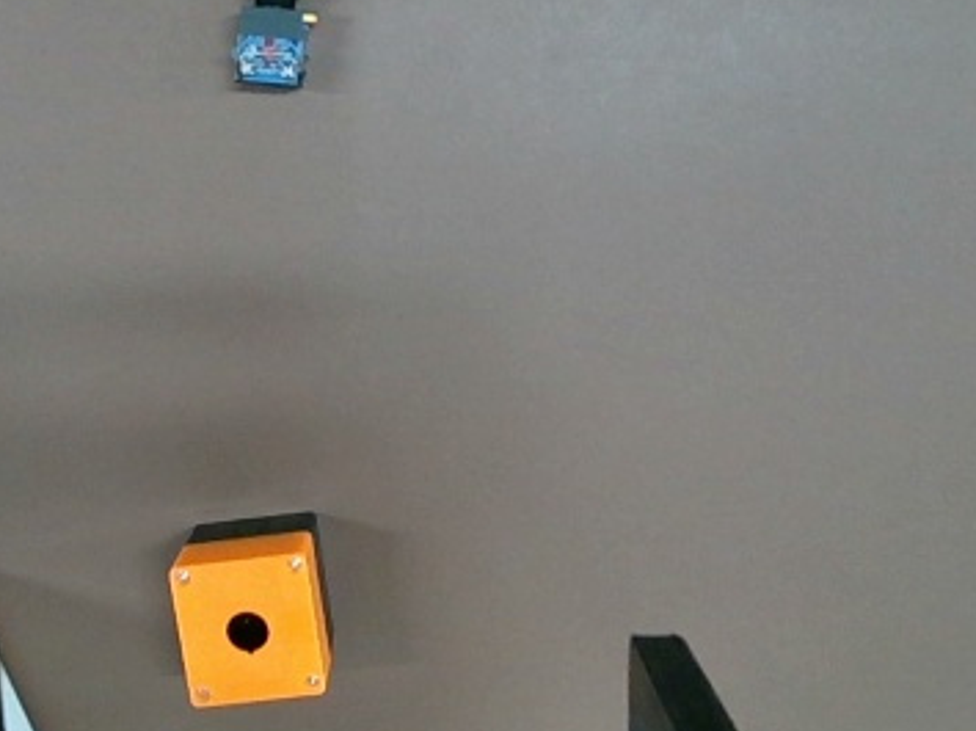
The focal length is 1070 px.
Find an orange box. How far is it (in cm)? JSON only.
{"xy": [249, 583], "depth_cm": 55.0}
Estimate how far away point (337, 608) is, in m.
0.62
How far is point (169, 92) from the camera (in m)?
0.58
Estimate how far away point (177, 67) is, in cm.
57.9
